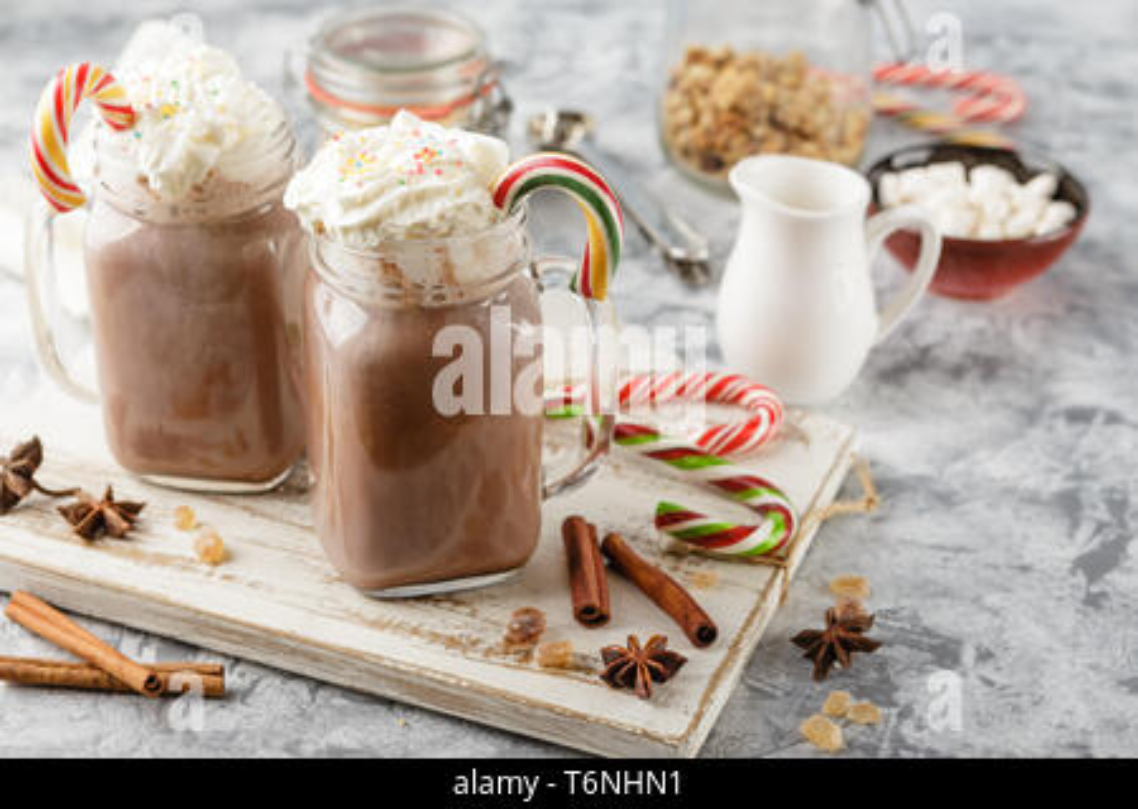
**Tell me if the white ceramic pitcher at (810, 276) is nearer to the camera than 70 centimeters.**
no

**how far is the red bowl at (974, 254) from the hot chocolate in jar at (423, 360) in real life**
36 centimeters

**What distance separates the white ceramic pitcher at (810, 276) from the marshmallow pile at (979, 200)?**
15 centimeters

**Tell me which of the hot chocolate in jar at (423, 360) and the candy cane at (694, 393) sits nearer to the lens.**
the hot chocolate in jar

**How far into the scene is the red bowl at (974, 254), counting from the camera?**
105 centimeters

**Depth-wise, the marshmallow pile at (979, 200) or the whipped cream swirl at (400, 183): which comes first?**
the whipped cream swirl

